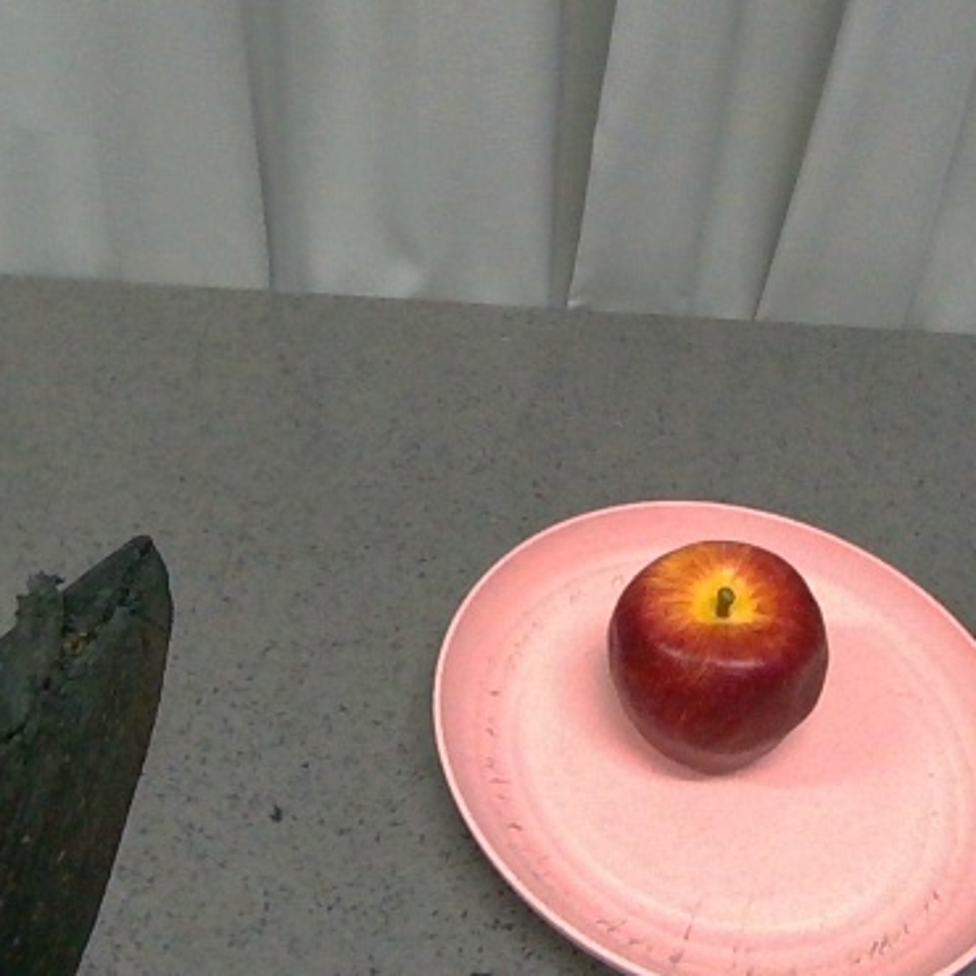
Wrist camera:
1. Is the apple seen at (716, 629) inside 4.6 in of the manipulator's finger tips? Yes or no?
No
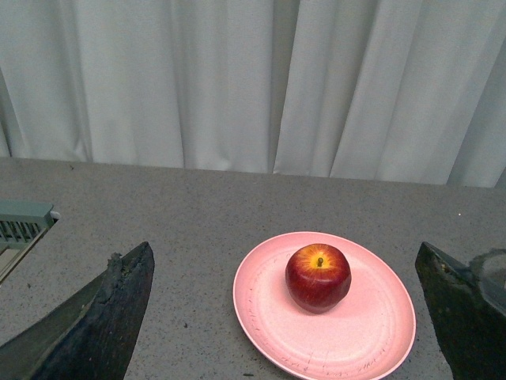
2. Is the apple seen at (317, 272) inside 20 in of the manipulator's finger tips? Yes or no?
Yes
